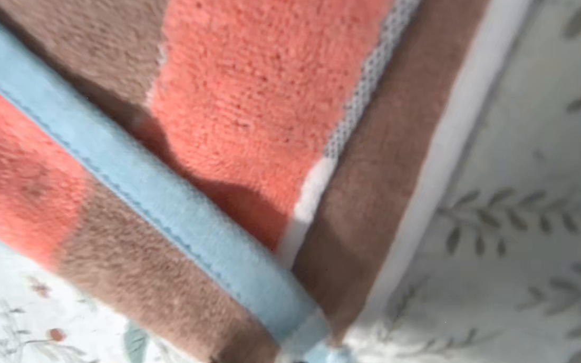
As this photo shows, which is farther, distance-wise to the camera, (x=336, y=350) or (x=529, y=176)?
(x=336, y=350)

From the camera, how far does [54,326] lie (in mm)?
150

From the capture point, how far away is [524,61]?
0.074 meters

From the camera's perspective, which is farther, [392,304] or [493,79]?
[392,304]

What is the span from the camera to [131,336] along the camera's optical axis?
139 mm

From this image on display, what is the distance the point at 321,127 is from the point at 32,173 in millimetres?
76

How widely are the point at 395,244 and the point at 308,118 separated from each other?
0.133 feet

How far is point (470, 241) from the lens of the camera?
0.300ft

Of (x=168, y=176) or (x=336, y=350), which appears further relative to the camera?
(x=336, y=350)

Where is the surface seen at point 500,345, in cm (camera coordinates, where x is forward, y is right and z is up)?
(10.2, 5.6, -4.2)

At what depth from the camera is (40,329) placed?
0.503 feet

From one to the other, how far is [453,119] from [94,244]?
0.093 meters

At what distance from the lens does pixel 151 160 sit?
8.4 centimetres

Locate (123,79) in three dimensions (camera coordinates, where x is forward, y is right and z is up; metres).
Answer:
(0.081, -0.040, 0.023)

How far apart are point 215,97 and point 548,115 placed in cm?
6.9

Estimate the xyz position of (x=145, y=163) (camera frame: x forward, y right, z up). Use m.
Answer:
(0.083, -0.036, 0.004)

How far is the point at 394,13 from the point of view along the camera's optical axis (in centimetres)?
6.9

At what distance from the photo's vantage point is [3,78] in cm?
8.0

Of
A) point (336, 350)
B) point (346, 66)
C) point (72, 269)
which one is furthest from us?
point (336, 350)

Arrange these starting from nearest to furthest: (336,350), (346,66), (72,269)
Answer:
(346,66)
(72,269)
(336,350)

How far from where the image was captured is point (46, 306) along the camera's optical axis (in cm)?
14.5

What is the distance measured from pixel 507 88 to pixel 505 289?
0.048 meters

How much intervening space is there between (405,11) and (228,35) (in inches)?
1.36
